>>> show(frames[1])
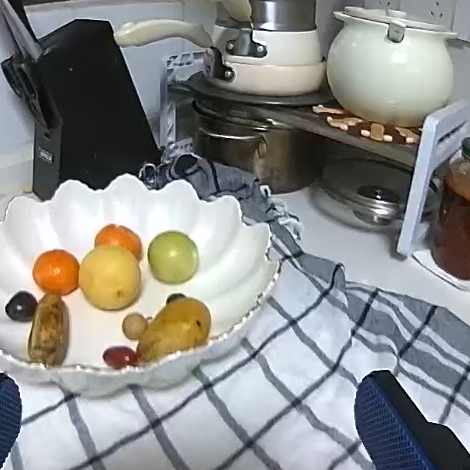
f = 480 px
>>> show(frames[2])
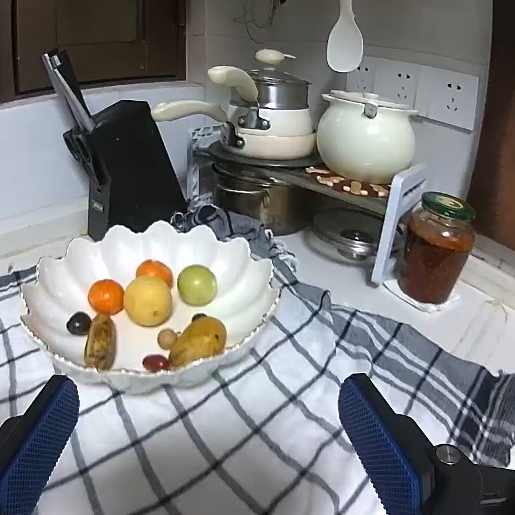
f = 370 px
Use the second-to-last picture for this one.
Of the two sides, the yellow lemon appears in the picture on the left.
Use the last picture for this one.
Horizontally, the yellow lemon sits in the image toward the left.
